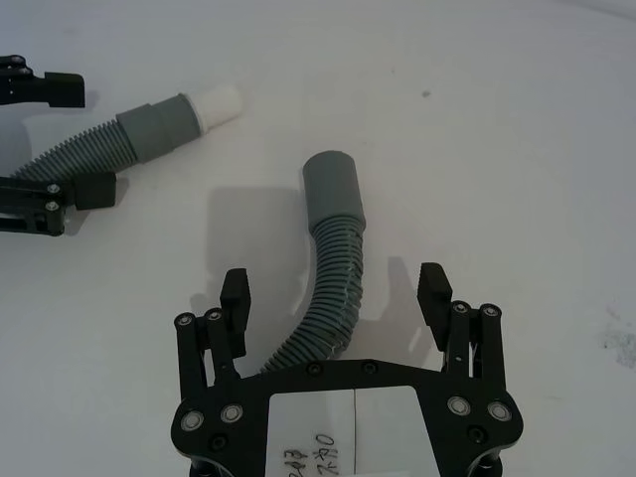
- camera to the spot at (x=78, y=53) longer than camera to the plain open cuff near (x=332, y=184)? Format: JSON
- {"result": true}
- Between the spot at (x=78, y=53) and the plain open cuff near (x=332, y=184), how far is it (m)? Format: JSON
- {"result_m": 0.182}
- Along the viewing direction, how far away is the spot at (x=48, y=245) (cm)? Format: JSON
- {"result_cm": 17.7}
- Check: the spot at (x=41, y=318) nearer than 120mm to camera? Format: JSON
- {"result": false}
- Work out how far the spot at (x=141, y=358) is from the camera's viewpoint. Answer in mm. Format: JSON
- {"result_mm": 158}
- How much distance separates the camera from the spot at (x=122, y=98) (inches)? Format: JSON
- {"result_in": 8.5}
